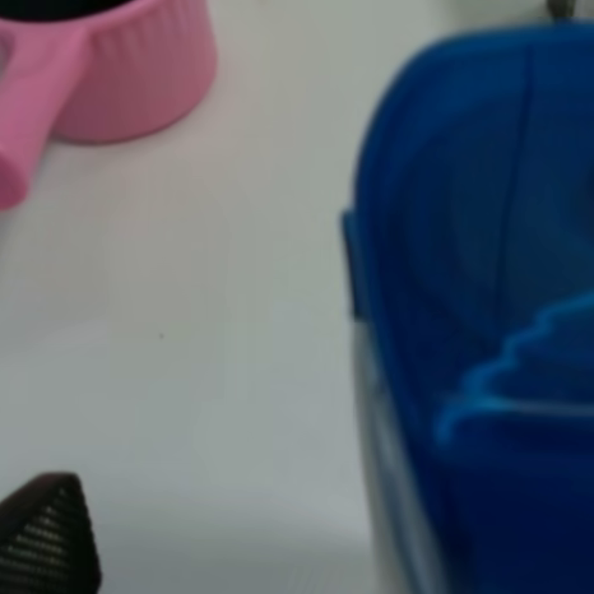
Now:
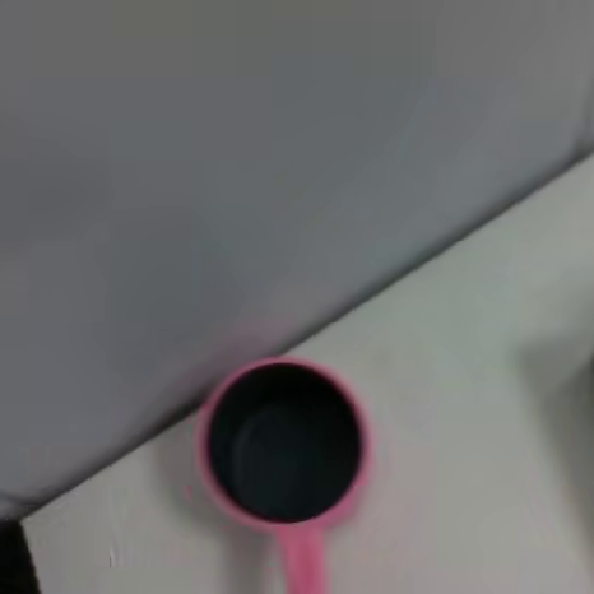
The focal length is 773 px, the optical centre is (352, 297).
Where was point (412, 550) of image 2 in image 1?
[300, 216]
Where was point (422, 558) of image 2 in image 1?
[311, 224]
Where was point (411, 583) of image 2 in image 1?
[291, 245]
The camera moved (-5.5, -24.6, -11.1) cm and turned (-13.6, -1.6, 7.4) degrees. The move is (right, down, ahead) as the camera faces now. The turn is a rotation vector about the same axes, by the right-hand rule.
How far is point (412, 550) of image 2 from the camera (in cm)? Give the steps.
Match in image 1: (300, 216)
Lens distortion: small
Without the rotation = (300, 216) rotated by (13.6, 1.6, -7.4) degrees = (297, 29)
Disparity in y = 29 - 550 = -521 px
Pixels from centre = 29 - 297 = -268 px
Depth = (focal length · move down - pixels from centre · move ahead) / disparity = (773 · (-24.6) - (-268) · (-11.1)) / (-521) = (-19015.8 - 2974.8) / (-521) = -21990.6 / (-521) = 42.2 cm
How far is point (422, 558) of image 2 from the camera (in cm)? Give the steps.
Match in image 1: (311, 224)
Lens distortion: small
Without the rotation = (311, 224) rotated by (13.6, 1.6, -7.4) degrees = (309, 37)
Disparity in y = 37 - 558 = -521 px
Pixels from centre = 37 - 297 = -260 px
Depth = (focal length · move down - pixels from centre · move ahead) / disparity = (773 · (-24.6) - (-260) · (-11.1)) / (-521) = (-19015.8 - 2886) / (-521) = -21901.8 / (-521) = 42.0 cm
